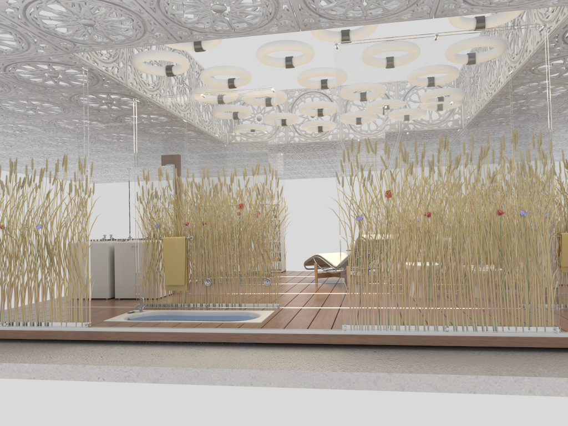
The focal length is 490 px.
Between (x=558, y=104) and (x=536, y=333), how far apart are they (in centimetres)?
261

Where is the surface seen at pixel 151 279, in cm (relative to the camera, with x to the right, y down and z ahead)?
(-163, 82, 605)

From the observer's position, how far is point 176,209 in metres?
6.02

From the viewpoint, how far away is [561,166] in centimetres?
526

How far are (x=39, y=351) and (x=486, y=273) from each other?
4.10m

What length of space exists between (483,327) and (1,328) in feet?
15.3

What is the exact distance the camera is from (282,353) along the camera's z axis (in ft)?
14.1

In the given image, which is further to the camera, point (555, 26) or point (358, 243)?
point (555, 26)

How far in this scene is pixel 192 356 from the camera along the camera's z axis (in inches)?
169

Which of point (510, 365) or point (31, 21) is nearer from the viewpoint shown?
point (510, 365)

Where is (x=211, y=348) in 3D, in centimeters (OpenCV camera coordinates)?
(-67, 126, 457)

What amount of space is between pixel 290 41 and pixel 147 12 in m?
1.93

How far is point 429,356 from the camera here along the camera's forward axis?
409cm

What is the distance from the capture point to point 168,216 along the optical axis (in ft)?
19.8

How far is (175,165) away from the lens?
19.8ft

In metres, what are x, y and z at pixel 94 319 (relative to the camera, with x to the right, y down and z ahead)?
(-2.06, 1.15, 5.33)

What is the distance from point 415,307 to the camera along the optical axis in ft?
14.0

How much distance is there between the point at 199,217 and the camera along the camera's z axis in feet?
19.6

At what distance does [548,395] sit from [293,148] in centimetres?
857

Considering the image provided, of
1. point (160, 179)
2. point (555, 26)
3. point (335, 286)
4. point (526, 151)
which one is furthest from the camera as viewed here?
point (335, 286)

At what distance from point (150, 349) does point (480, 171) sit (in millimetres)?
3375

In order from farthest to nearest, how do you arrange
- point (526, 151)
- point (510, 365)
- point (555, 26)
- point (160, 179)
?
1. point (160, 179)
2. point (555, 26)
3. point (526, 151)
4. point (510, 365)

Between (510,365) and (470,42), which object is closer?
(510,365)
